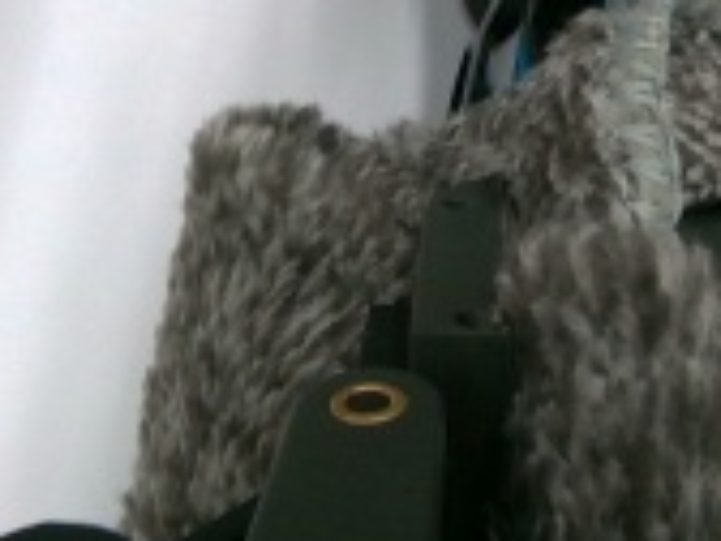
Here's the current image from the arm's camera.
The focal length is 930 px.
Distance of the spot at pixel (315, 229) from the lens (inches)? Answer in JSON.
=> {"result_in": 4.4}
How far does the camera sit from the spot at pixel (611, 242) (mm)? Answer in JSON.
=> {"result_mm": 74}
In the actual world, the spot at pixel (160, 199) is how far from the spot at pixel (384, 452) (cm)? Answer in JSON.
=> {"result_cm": 14.7}
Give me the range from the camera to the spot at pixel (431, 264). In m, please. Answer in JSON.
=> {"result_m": 0.084}
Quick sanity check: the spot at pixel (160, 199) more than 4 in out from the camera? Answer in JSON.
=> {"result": true}
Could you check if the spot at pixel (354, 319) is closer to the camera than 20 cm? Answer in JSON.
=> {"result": true}
